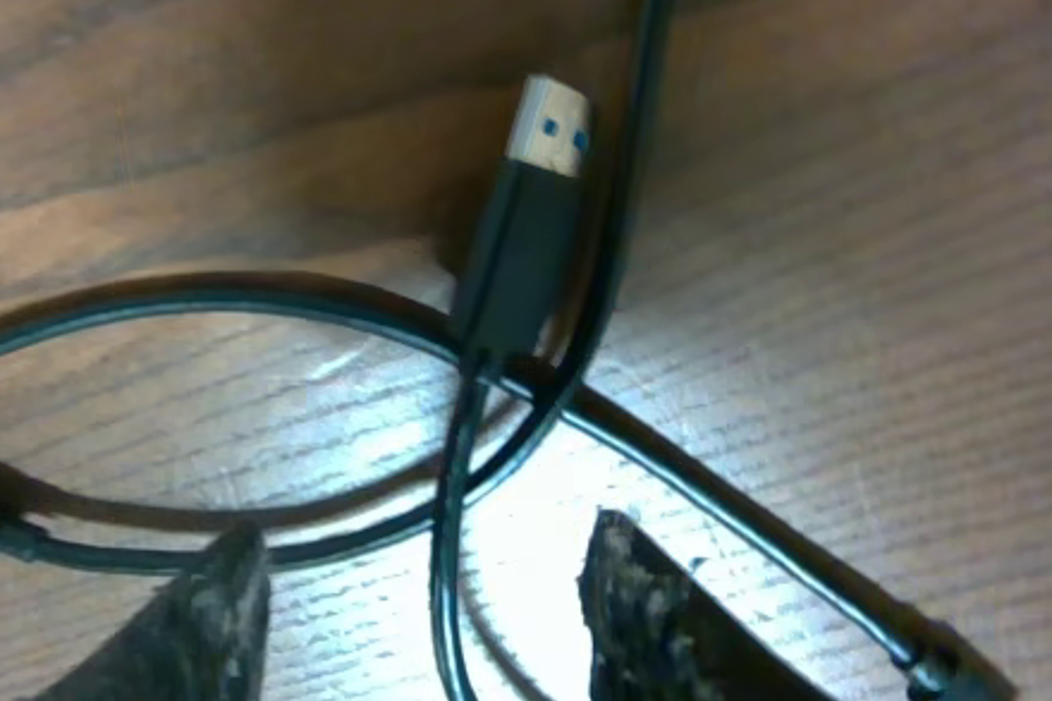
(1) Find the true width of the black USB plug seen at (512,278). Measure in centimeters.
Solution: 1.5
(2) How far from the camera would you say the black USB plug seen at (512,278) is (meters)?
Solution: 0.116
